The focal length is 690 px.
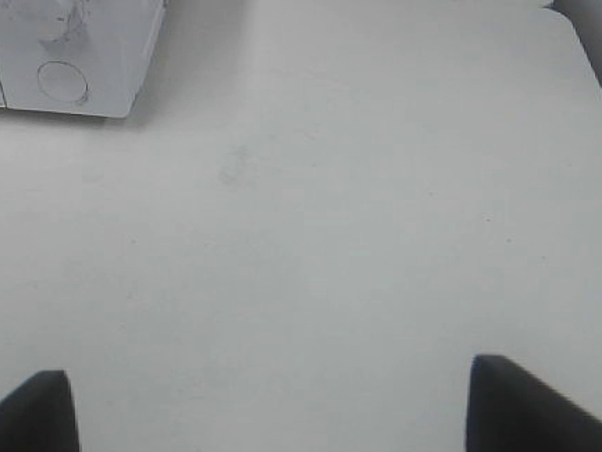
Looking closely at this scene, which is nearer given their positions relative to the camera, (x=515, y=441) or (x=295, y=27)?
(x=515, y=441)

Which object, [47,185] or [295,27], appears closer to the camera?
[47,185]

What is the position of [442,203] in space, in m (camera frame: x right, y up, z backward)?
(0.101, 0.016, -0.507)

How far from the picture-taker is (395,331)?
42.3 centimetres

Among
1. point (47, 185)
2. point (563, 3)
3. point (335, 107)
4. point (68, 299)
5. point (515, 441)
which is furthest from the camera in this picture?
point (563, 3)

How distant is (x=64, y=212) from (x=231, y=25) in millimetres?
262

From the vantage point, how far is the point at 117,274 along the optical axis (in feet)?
1.396

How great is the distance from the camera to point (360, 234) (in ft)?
1.554

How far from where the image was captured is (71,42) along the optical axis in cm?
46.8

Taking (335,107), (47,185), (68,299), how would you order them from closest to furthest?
(68,299) → (47,185) → (335,107)

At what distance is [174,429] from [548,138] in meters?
0.381

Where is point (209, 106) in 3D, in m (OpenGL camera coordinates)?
(-0.073, 0.095, -0.549)

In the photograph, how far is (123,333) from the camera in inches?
15.65

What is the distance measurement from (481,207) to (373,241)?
3.62 inches

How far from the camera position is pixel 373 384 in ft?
1.297

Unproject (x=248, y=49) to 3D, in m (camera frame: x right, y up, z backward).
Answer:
(-0.046, 0.154, -0.607)

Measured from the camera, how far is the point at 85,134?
0.511 metres

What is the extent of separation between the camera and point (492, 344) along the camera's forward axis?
1.402 ft

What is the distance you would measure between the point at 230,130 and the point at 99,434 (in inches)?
10.20

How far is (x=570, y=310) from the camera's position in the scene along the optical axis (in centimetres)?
45.5

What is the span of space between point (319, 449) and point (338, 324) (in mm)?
81

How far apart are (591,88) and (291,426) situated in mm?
426

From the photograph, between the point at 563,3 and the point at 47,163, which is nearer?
the point at 47,163
